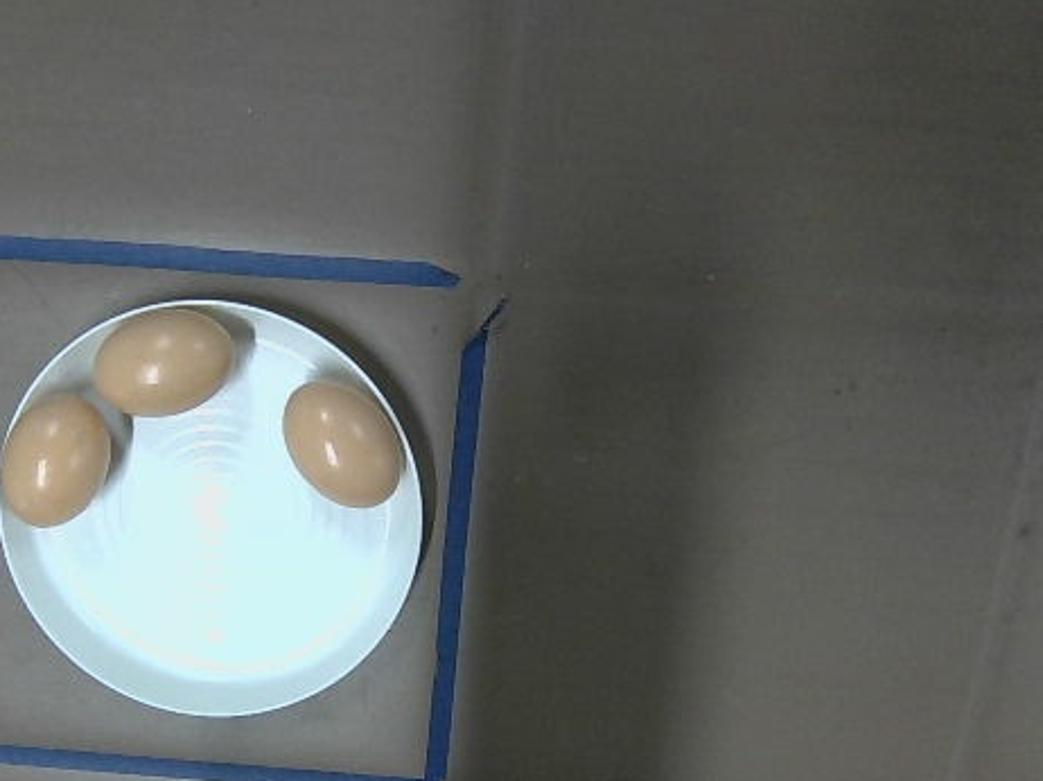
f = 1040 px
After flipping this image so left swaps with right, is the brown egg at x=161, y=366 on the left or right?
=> right
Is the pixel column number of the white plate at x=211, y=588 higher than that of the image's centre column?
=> no
